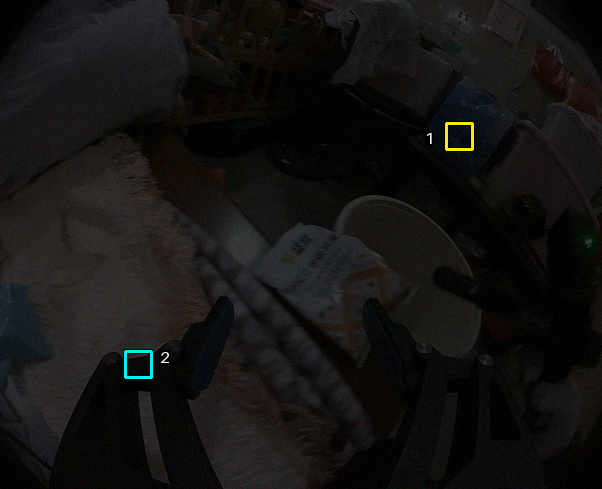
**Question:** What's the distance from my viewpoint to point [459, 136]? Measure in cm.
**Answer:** 66.3 centimetres.

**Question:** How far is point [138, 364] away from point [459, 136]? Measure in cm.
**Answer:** 102.8 centimetres.

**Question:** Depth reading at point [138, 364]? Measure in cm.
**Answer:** 6.3 centimetres.

